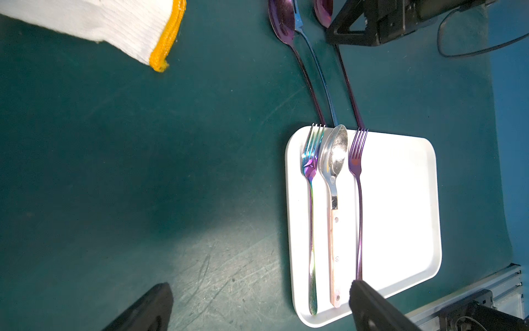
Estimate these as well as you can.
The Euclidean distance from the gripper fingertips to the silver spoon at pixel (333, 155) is 168 mm.
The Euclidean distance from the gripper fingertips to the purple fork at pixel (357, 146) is 215 mm.
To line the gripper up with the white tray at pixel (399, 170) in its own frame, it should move 224 mm to the right and 45 mm down.
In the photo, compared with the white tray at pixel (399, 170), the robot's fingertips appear lower.
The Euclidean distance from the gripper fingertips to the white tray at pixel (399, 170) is 309 mm.
